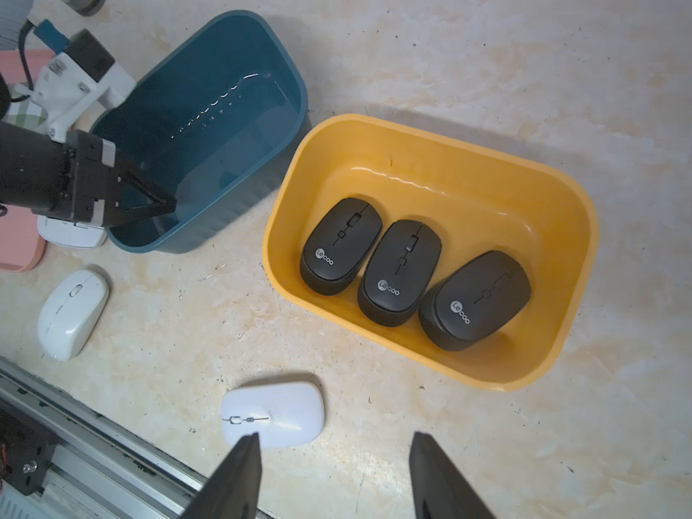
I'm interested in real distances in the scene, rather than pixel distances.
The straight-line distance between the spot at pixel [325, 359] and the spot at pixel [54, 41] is 32.9 cm.
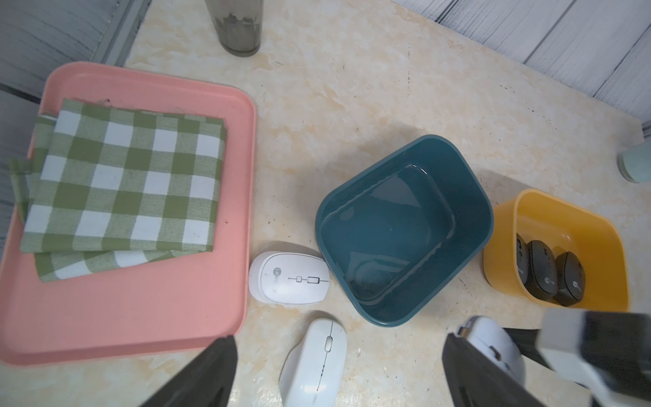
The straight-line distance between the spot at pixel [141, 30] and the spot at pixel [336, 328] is 44.6 cm.
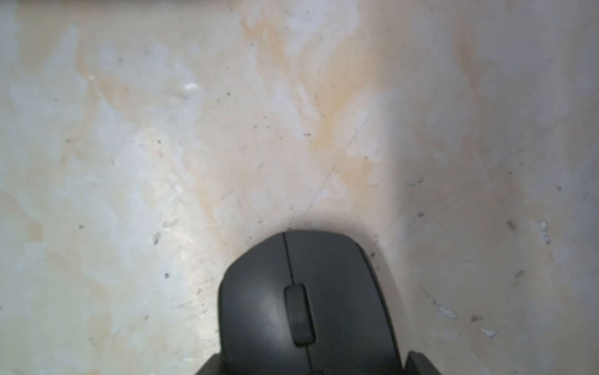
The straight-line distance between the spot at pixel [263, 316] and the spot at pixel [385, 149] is 6.6 cm.
